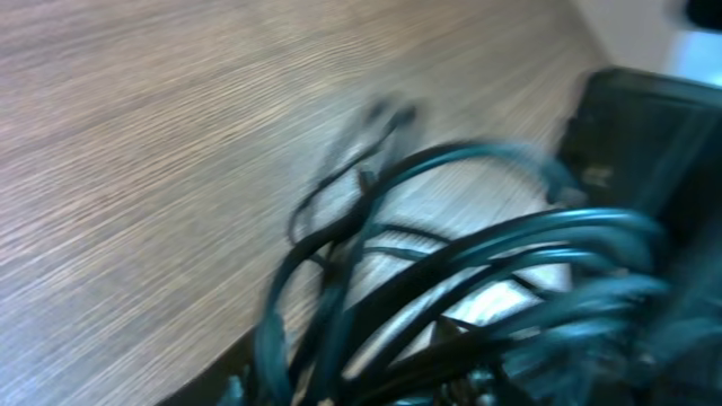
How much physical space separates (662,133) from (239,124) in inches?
10.16

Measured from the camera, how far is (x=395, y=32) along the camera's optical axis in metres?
0.393

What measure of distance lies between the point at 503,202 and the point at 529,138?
113 millimetres

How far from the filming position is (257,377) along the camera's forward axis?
0.073 metres

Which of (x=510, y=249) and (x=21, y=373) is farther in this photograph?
(x=21, y=373)

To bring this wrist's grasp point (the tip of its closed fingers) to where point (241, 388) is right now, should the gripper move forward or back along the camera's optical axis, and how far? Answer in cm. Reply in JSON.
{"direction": "back", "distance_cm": 3.1}

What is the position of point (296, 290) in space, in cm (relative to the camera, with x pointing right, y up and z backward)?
(-4.9, -6.4, -27.3)

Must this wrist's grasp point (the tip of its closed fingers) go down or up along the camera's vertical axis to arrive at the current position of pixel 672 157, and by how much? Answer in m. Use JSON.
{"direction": "up", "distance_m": 0.049}

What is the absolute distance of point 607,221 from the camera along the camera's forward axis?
0.094 m

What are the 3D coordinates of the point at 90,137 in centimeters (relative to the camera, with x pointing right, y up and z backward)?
(-17.5, 4.3, -23.4)

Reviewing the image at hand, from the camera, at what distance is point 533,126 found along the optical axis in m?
0.472

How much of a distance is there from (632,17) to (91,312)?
2.611ft

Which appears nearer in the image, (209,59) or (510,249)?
(510,249)

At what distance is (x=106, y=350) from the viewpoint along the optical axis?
0.211m

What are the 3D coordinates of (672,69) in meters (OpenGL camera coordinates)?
(0.507, 0.220, -0.590)

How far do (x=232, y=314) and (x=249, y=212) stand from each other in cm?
7.3

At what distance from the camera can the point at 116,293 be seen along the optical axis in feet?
0.723

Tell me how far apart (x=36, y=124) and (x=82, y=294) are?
0.109 m

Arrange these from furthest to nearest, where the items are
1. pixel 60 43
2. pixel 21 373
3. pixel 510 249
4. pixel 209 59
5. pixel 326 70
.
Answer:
pixel 326 70 → pixel 209 59 → pixel 60 43 → pixel 21 373 → pixel 510 249

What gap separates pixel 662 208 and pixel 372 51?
306 millimetres

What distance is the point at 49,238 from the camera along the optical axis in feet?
0.694

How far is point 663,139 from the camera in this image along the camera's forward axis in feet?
0.384

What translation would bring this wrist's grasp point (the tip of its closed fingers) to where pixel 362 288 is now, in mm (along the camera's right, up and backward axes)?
(2, -35, -204)

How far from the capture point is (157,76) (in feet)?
0.865

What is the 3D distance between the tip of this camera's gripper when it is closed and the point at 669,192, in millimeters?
114

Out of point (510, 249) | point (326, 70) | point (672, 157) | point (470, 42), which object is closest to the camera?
point (510, 249)
